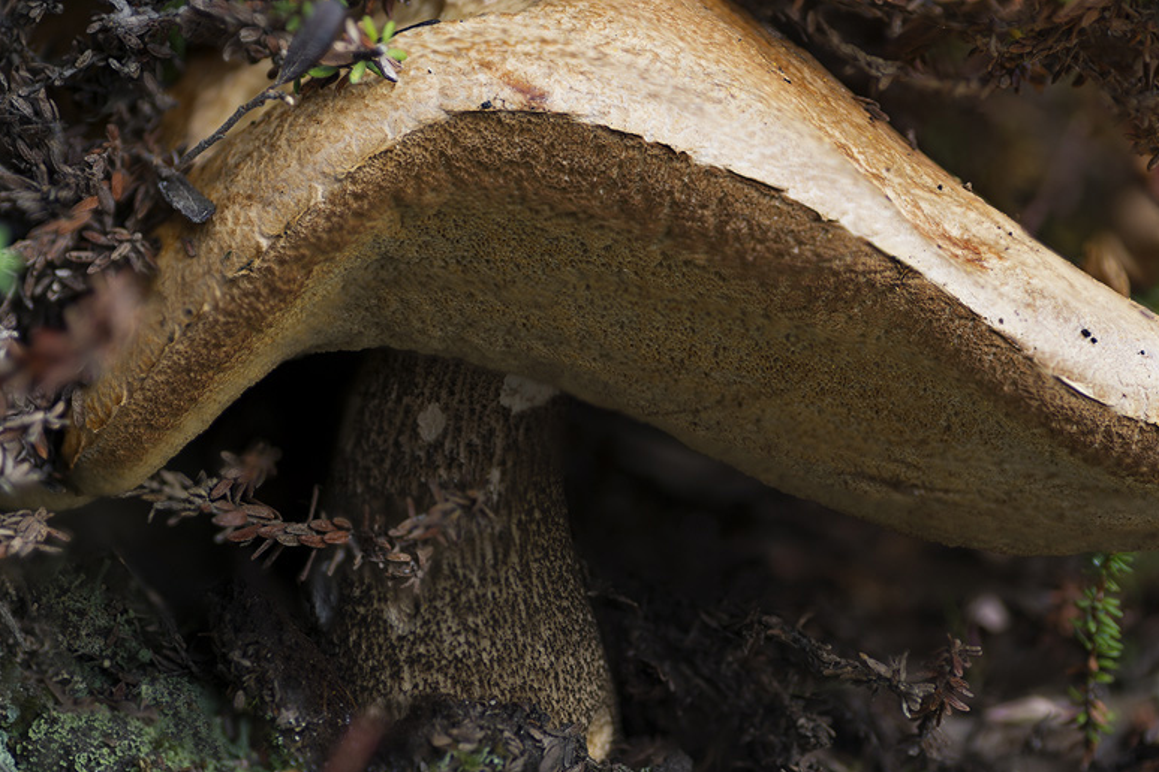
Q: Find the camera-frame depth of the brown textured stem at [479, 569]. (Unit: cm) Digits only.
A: 16.8
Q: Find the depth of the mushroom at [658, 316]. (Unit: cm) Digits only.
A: 13.2
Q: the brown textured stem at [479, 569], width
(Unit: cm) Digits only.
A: 2.9
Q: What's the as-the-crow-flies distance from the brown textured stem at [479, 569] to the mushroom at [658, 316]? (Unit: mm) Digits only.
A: 50
